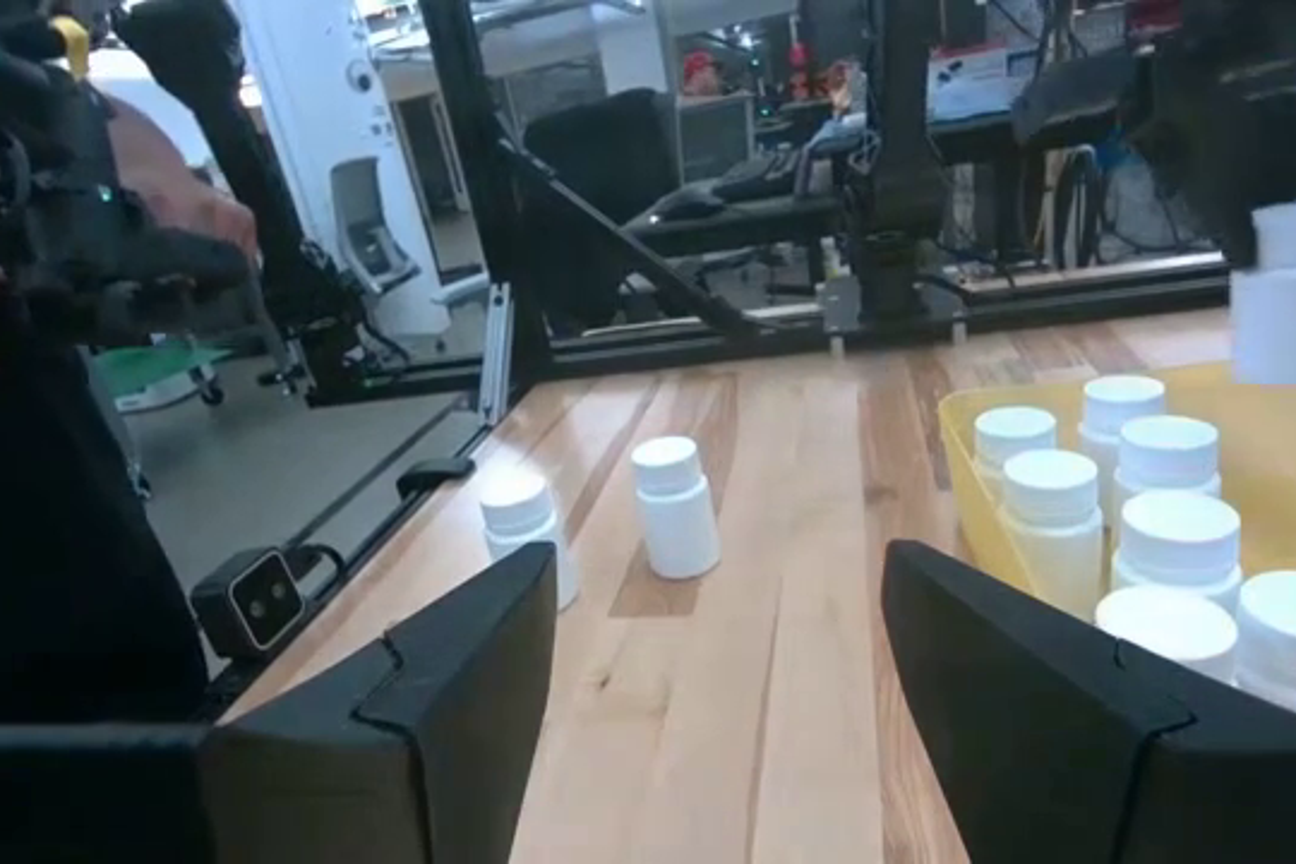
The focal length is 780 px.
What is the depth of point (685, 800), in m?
0.29
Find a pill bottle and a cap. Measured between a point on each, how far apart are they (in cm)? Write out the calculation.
Pill bottle: pixel (519, 514), depth ≈ 39.5 cm
Cap: pixel (1016, 430), depth ≈ 35.7 cm
Offset across the image ≈ 23.8 cm
Depth offset = 39.5 - 35.7 = 3.8 cm
Distance = sqrt(offset across the image^2 + depth offset^2) = sqrt(23.8^2 + 3.8^2) = 24.1 cm
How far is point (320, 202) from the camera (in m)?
3.66
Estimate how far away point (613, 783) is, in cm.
30.5
